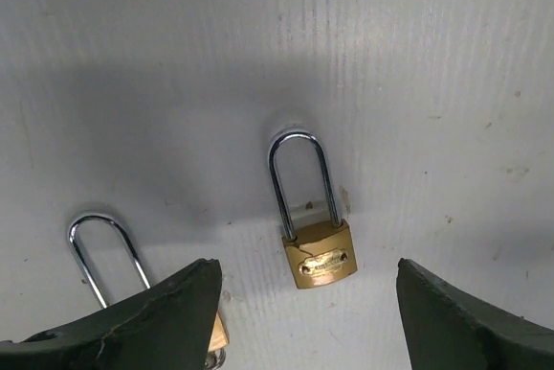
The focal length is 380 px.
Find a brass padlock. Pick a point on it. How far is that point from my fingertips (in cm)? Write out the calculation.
Where the fingertips would meet: pixel (306, 266), depth ~ 14.9 cm
Brass padlock: pixel (320, 250), depth ~ 16.3 cm
Forward = object depth - fingertip depth = 16.3 - 14.9 = 1.4 cm
Right of the fingertips ~ 0.6 cm
Down from the fingertips ~ -0.5 cm
Distance = sqrt(forward**2 + right**2 + down**2) = sqrt(1.4**2 + 0.6**2 + (-0.5)**2) = 1.6 cm
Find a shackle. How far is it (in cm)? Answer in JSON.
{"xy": [288, 135], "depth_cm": 14.6}
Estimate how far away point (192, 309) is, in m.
0.12
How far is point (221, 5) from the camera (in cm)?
12.1
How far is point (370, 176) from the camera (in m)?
0.16
